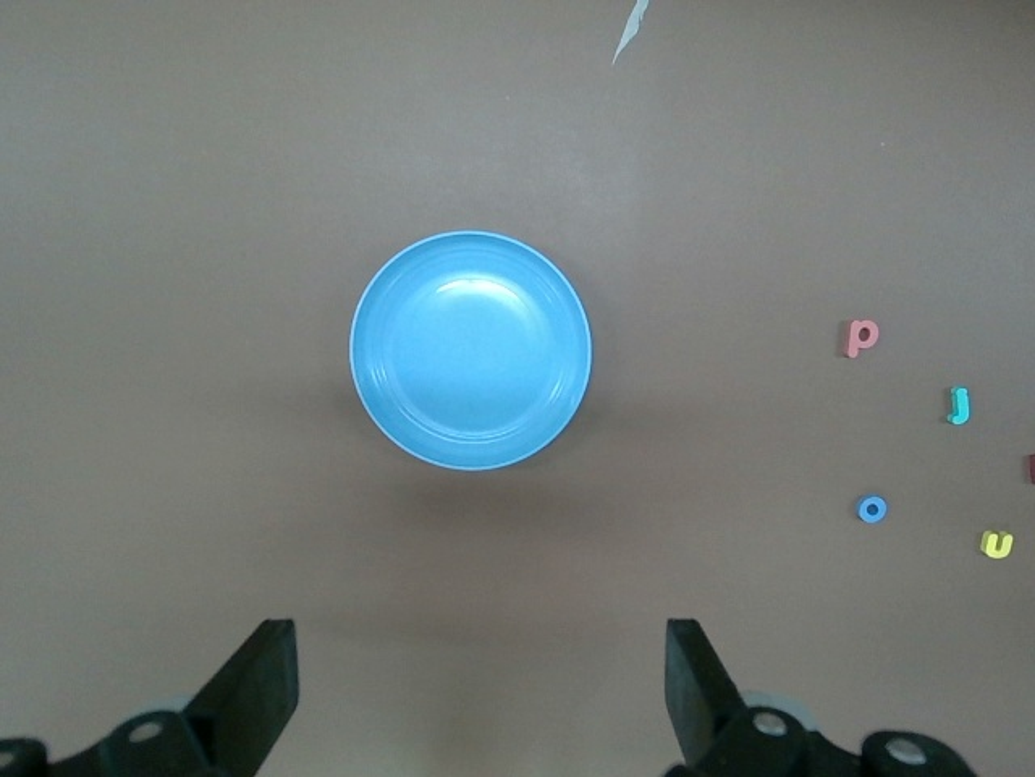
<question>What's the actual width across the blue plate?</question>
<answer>About 20 centimetres.</answer>
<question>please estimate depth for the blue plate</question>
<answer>Somewhere near 53 centimetres.</answer>
